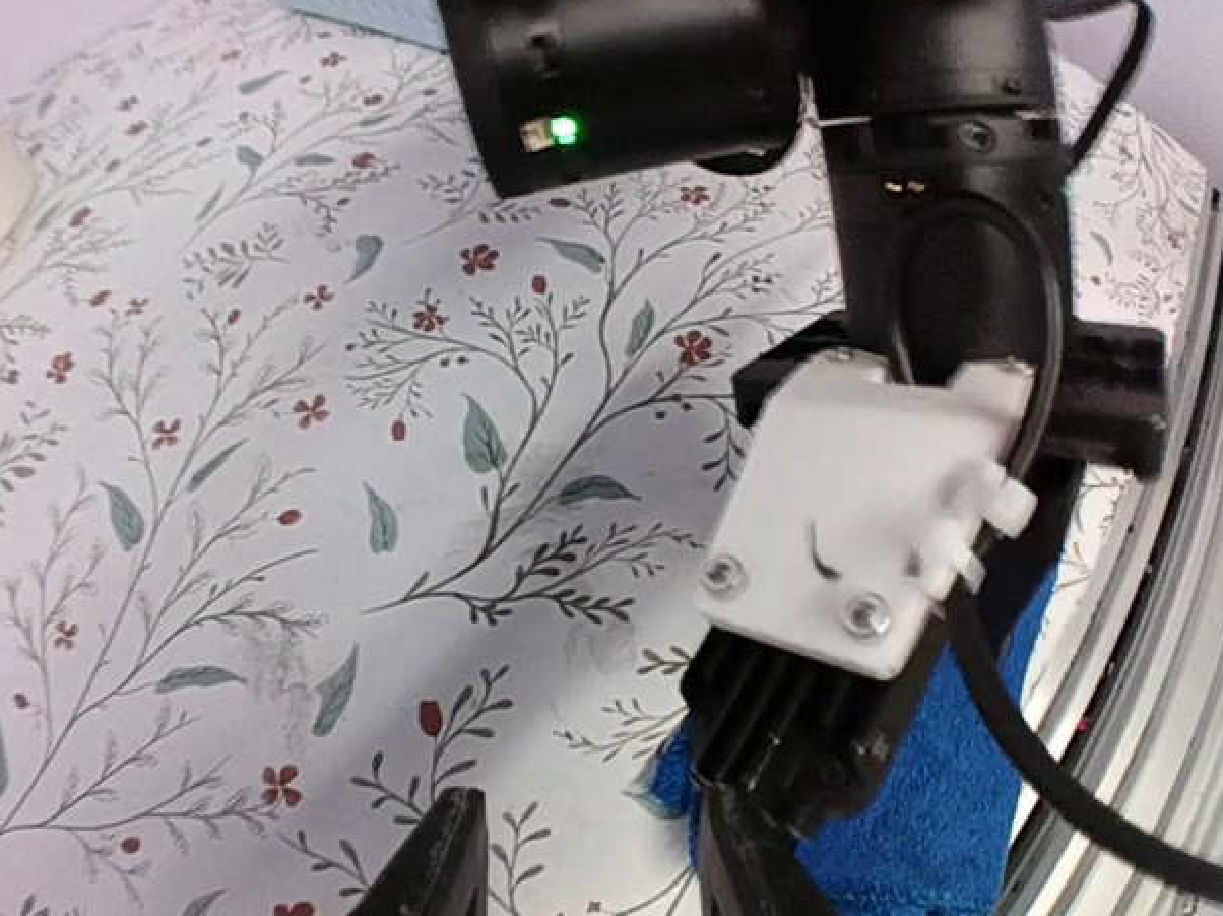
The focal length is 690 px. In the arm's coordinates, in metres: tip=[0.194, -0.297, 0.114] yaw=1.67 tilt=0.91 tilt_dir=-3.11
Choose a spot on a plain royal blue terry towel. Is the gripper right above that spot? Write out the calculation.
Plain royal blue terry towel: pixel (913, 872)
Spot straight below the gripper: (567, 802)
Gap right in the picture ≈ 0.084 m
Gap up in the picture ≈ -0.024 m
Picture right, in the arm's axes = (cos(yaw), sin(yaw)) = (cos(1.67), sin(1.67)) = (-0.099, 0.995)
Picture up, in the arm's axes = (-sin(yaw), cos(yaw)) = (-0.995, -0.099)
Move = gap right * picture right + gap up * picture up = 0.084 * (-0.099, 0.995) + (-0.024) * (-0.995, -0.099) = (0.016, 0.086) m
Goal = tip + move = (0.194, -0.297) + (0.016, 0.086) = (0.210, -0.211) m
Length of the move = sqrt(0.016^2 + 0.086^2) = 0.087 m
Lined up (within 0.02 m)? 0.087 >= 0.02, so no
